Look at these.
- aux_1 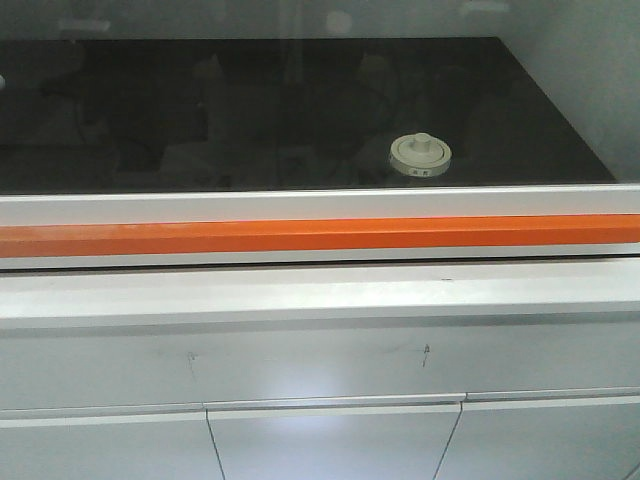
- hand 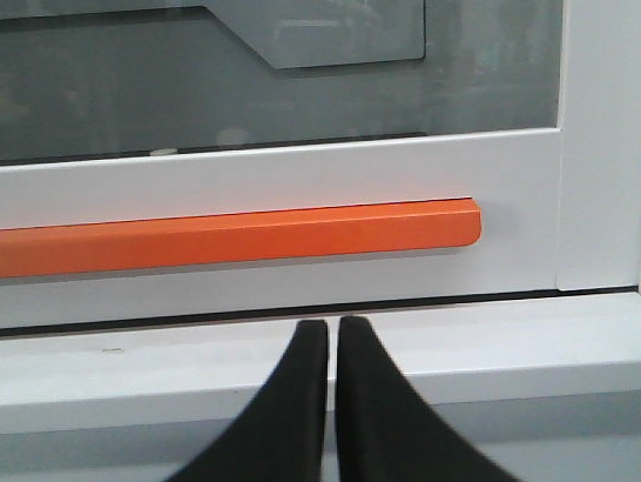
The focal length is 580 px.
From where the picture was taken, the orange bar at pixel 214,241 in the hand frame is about 13.2 inches away.
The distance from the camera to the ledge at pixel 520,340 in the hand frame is 13.2 inches.
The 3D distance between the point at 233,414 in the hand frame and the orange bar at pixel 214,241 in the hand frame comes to 3.8 inches.
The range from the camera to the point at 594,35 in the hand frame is 12.6 inches.
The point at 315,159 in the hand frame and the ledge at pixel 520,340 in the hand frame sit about 6.3 inches from each other.
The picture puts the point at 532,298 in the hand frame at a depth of 14.8 inches.
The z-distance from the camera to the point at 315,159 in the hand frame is 13.4 inches.
